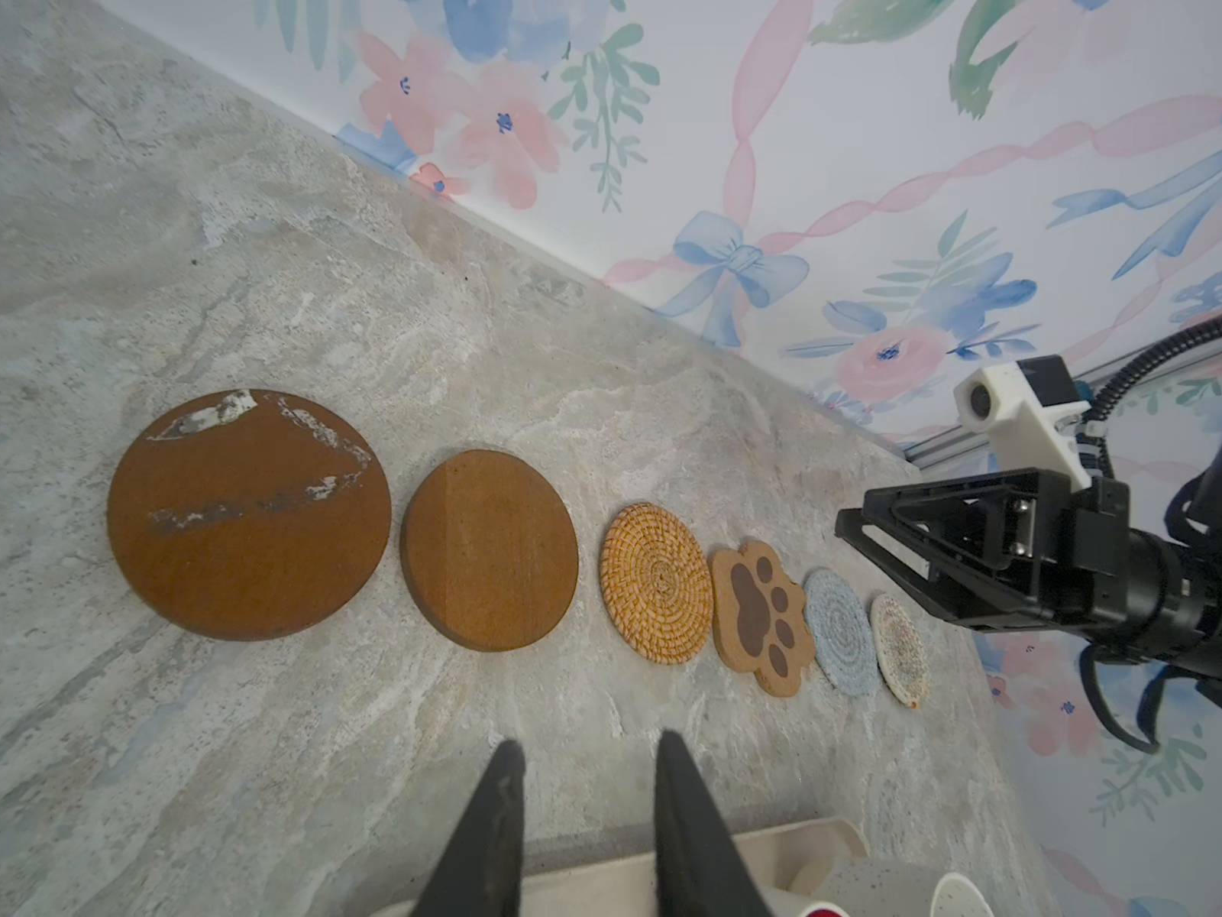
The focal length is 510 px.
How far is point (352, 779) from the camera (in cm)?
22.5
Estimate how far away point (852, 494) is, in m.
0.60
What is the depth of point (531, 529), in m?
0.31
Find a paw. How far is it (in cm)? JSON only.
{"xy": [764, 641], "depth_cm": 40.9}
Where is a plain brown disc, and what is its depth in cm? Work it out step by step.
Location: (250, 491)
Edge pixels: (248, 390), (248, 639)
Apparent span = 639 − 390 = 249 px
Physical span ≈ 10.7 cm
Distance = focal length × physical span ÷ apparent span = 510 × 10.7 ÷ 249 = 21.9 cm
